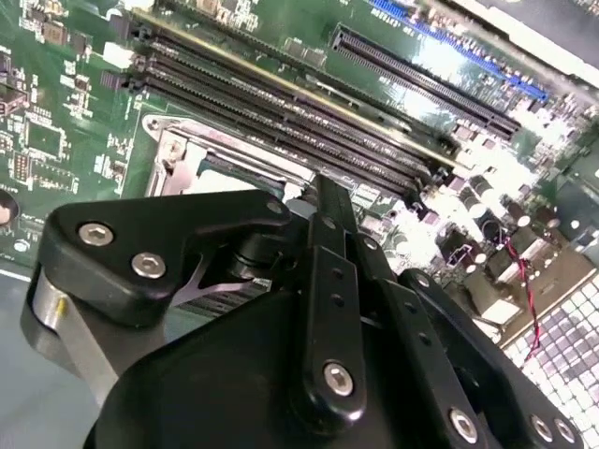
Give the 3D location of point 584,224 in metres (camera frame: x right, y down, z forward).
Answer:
(0.141, 0.002, 0.181)

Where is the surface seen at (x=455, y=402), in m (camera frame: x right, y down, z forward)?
(0.030, 0.035, 0.071)

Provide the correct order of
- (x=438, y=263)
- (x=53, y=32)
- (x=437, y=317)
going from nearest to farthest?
(x=437, y=317) < (x=53, y=32) < (x=438, y=263)

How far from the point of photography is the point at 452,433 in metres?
0.062

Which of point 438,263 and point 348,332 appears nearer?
point 348,332

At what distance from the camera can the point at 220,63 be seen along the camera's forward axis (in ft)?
0.495

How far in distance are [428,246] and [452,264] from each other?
1.6 centimetres

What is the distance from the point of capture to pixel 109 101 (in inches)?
6.47

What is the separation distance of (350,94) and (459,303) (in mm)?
134

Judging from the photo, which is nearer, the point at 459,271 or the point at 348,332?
the point at 348,332

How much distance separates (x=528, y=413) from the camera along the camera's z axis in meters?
0.082

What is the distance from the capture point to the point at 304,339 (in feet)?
0.232

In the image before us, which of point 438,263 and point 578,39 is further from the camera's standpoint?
point 438,263

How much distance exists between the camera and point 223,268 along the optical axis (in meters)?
0.111

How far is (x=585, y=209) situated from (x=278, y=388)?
0.617 feet

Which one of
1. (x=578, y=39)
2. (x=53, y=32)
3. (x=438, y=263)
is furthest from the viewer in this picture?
(x=438, y=263)

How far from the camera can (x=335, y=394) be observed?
0.061m

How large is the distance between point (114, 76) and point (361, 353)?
0.135 meters

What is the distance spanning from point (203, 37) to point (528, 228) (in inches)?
7.15

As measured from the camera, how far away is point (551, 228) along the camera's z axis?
18.9cm

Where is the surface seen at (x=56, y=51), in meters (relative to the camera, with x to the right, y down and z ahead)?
(-0.101, -0.071, 0.153)

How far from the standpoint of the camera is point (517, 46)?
0.087 m

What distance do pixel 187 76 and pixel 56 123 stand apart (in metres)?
0.069
